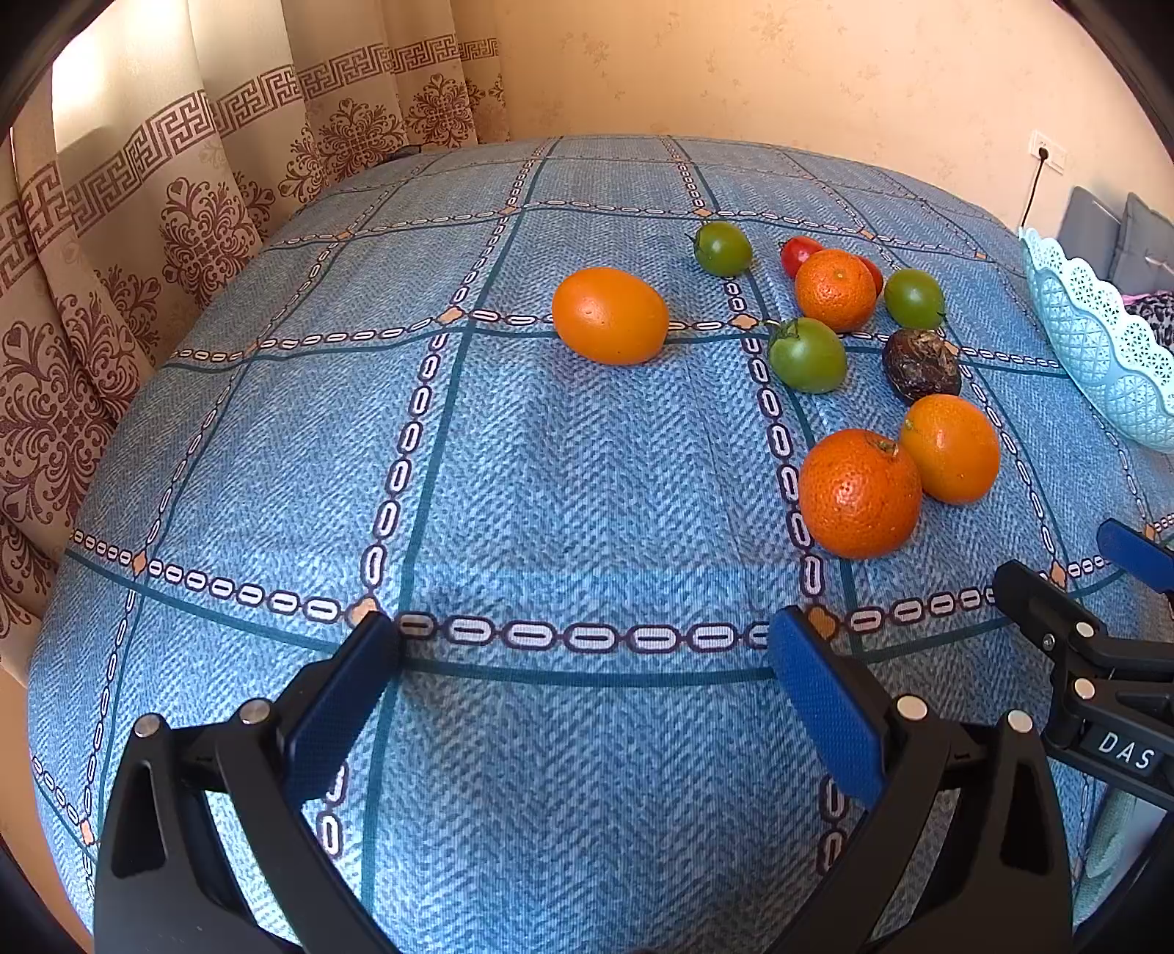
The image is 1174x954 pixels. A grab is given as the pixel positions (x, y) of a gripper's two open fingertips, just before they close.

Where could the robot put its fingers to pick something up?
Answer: [[512, 321], [713, 346]]

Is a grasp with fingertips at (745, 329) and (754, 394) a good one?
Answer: No

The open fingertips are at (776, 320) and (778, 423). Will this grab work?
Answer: Yes

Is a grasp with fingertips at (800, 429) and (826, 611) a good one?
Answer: Yes

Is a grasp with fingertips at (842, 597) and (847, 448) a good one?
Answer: Yes

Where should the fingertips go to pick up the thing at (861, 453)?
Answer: [[829, 636], [846, 422]]

